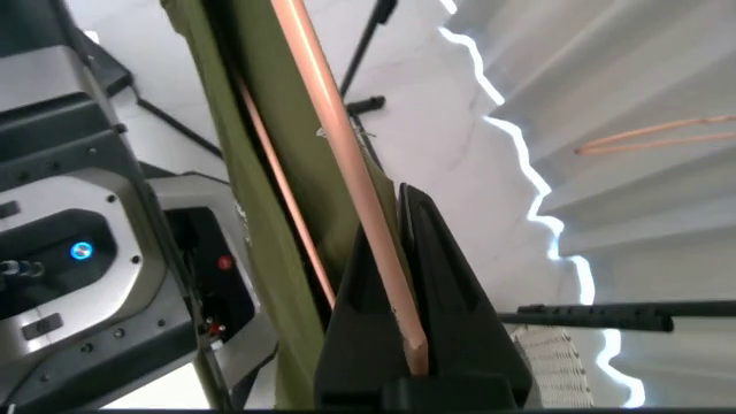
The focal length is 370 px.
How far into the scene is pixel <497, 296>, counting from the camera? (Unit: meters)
1.270 meters.
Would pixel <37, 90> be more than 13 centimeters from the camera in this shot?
Yep.
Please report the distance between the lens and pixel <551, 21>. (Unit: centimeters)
118.1 centimeters.
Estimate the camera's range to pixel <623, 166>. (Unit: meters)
1.105 meters.
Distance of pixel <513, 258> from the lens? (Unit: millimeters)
1326 millimeters.
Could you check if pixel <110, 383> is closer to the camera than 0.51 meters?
Yep.
